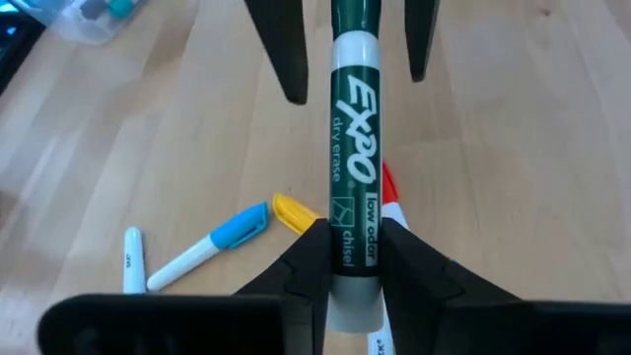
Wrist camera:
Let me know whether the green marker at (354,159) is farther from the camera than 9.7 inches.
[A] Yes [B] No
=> [B]
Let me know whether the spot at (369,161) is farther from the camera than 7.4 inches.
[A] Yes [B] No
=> [B]
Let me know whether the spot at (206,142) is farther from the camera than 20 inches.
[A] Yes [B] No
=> [B]
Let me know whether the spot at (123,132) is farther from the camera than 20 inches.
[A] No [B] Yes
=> [A]
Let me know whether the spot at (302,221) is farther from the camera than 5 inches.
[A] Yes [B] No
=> [A]
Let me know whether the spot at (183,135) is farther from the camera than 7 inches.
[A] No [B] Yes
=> [B]
